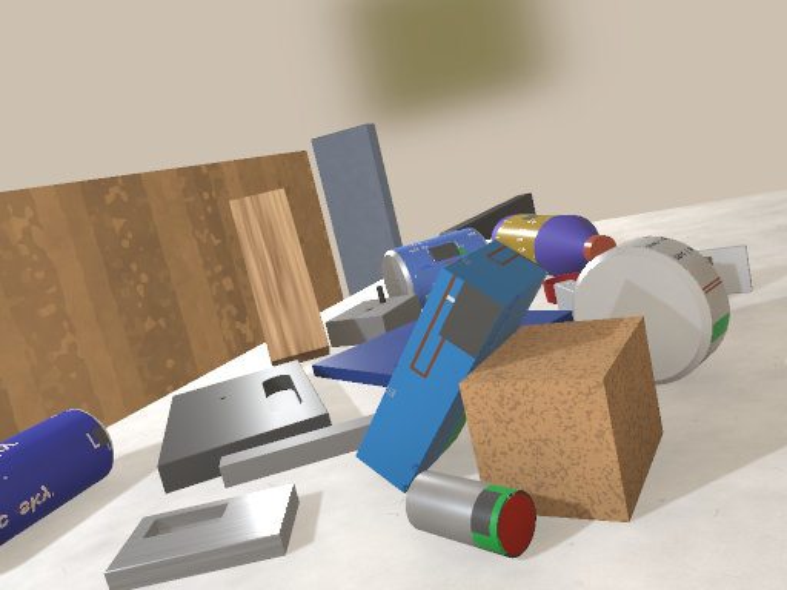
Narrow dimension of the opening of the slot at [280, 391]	23 millimeters
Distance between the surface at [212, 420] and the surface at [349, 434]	120 millimeters
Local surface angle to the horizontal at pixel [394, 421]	90°
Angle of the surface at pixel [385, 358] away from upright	90°
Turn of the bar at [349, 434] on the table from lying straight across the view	10°
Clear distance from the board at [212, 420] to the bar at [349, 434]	5 millimeters
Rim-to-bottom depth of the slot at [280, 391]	13 millimeters
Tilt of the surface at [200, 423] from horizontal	0°
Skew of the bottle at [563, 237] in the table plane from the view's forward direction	12°
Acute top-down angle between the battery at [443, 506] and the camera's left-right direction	45°
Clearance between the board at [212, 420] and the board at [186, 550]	52 millimeters
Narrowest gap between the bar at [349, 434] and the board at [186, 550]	40 millimeters
